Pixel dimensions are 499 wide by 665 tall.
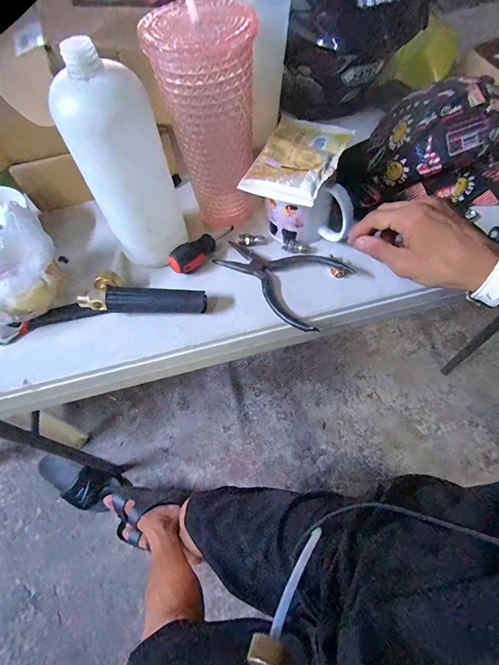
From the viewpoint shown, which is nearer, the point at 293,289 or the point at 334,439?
the point at 293,289

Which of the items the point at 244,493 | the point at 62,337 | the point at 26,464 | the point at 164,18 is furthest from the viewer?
the point at 26,464

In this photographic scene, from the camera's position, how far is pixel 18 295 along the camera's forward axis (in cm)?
37.2

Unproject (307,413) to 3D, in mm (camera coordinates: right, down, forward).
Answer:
(177, 245, 1058)

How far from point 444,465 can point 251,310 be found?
881 mm

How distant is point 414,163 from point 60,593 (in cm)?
119.8

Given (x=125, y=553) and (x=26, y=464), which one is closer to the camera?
(x=125, y=553)

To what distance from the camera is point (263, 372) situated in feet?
3.684

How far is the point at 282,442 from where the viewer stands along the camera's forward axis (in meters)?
1.022

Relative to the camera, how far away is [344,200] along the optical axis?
0.367 meters

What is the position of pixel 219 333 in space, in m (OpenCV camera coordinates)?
(-0.034, 0.001, 0.389)

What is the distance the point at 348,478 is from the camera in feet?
3.156

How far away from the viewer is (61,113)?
29.1cm

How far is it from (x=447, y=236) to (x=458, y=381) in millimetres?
931

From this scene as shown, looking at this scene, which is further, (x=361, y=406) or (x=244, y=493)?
(x=361, y=406)

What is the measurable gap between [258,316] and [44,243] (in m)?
0.250

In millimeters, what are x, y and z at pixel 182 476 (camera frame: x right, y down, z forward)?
(-194, 414, 1000)

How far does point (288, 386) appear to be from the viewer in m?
1.101

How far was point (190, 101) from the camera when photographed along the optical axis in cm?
32.1

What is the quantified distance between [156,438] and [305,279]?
2.648 feet

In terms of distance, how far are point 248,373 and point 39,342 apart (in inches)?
30.45

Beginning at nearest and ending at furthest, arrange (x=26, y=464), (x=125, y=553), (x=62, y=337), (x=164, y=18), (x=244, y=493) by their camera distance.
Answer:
(x=164, y=18) → (x=62, y=337) → (x=244, y=493) → (x=125, y=553) → (x=26, y=464)

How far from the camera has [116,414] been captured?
41.33 inches
